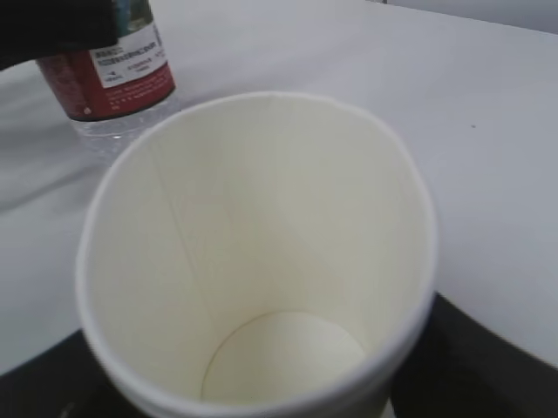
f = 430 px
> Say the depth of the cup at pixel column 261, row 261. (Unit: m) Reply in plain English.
In camera coordinates, the cup at pixel column 261, row 261 has a depth of 0.147 m.
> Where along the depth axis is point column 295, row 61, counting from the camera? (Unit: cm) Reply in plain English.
From the lens, point column 295, row 61 is about 37.9 cm away.
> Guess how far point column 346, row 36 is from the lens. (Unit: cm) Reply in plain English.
Along the camera's viewing axis, point column 346, row 36 is 40.9 cm out.
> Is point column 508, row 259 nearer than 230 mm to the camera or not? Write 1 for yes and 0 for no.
1
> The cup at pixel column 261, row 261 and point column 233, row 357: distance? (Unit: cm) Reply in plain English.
A straight line from the cup at pixel column 261, row 261 to point column 233, row 357 would be 3.8 cm long.
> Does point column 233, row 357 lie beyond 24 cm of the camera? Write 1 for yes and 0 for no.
0
